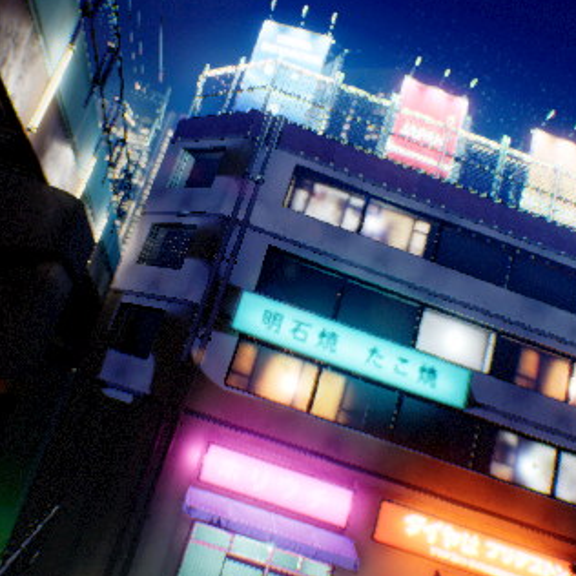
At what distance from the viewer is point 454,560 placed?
719 inches

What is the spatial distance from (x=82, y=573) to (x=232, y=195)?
38.2ft

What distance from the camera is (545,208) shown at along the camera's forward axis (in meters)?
23.5

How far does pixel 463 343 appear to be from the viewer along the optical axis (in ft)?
66.4

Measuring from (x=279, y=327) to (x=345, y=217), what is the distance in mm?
4702

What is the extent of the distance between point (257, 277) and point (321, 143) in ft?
17.4

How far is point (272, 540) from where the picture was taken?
649 inches

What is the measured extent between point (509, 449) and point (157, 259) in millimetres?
13257

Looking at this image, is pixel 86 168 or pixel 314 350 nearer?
pixel 86 168

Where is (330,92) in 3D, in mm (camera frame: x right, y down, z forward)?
(1479, -7036, 20506)

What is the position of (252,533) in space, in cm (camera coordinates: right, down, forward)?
(-103, 664, 1641)

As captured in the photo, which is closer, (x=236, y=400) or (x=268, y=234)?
(x=236, y=400)

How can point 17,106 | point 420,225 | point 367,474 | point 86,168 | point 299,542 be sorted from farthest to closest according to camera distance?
point 420,225
point 367,474
point 299,542
point 86,168
point 17,106

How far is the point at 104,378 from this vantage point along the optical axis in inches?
721

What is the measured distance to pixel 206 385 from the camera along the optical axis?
57.1 feet

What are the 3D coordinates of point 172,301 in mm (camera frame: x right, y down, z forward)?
(-3658, 372, 18068)

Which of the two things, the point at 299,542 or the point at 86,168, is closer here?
the point at 86,168

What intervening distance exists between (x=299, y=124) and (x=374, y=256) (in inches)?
205

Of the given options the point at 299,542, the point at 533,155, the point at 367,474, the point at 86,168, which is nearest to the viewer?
the point at 86,168

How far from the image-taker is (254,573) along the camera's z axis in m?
20.0

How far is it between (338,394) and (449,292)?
5.03m

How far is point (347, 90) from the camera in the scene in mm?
20620

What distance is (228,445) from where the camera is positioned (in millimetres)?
17759
